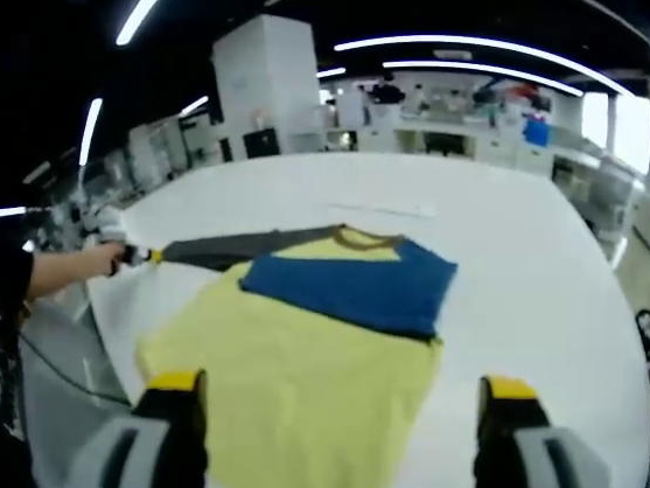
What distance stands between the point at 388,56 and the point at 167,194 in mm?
6145

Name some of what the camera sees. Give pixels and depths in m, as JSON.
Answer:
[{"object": "thin pale strip", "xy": [382, 208], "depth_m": 0.548}, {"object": "collar", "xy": [360, 236], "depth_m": 0.445}, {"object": "white table", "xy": [525, 241], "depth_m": 0.363}, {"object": "white pillar", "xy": [263, 88], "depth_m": 2.404}]

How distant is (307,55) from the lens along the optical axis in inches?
104.46

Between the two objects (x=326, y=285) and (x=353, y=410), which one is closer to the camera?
(x=353, y=410)

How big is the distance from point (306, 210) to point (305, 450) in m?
0.515

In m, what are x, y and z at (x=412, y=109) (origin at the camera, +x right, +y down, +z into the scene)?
(1.849, -2.982, 4.549)

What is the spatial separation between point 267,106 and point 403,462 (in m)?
3.073

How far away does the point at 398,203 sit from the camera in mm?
563

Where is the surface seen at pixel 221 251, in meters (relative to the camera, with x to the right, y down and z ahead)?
(-0.219, 0.013, 0.488)

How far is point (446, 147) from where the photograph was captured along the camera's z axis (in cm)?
281.1

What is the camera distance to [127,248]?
0.404 metres

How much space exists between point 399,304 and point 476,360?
0.390 ft

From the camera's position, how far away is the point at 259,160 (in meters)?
1.400

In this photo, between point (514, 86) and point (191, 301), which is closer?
point (191, 301)

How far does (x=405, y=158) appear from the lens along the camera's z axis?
963 mm

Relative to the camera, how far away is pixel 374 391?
0.201 metres

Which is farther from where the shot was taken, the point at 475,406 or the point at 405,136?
the point at 405,136

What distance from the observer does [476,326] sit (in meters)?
0.242
